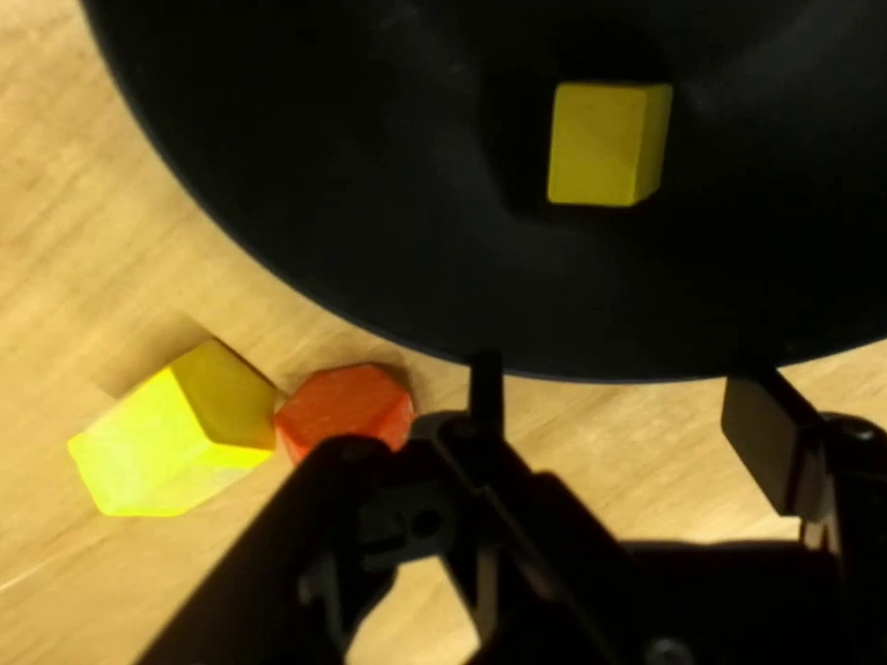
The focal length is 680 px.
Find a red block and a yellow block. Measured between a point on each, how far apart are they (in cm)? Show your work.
Red block: at (345, 411), depth ≈ 19.8 cm
Yellow block: at (174, 434), depth ≈ 18.0 cm
Difference in the image plane ≈ 4.2 cm
Depth difference = 19.8 - 18.0 = 1.8 cm
Total distance = √(difference in the image plane² + depth difference²) = √(4.2² + 1.8²) = 4.6 cm
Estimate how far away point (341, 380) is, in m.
0.210
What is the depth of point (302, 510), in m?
0.100
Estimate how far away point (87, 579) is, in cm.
25.8
